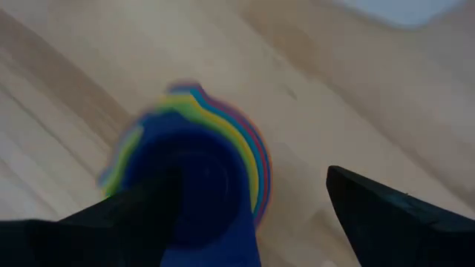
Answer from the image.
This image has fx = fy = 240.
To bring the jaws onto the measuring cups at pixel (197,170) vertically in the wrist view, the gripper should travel 0.003 meters up.
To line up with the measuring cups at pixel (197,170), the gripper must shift left.
